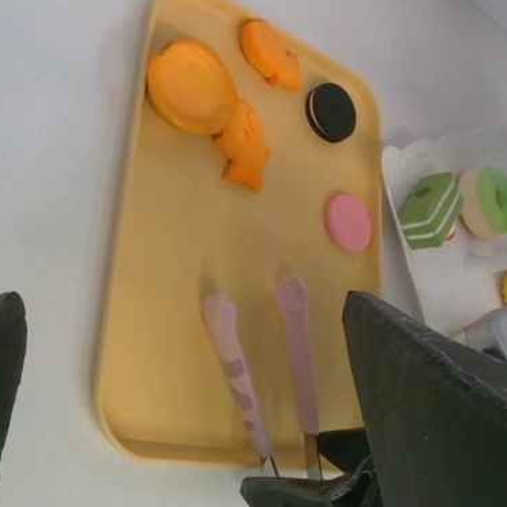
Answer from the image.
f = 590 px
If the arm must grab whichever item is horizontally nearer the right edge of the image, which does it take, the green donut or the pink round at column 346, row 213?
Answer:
the green donut
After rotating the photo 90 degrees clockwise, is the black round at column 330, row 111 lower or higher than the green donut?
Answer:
higher
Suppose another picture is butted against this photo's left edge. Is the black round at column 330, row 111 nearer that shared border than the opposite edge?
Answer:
no
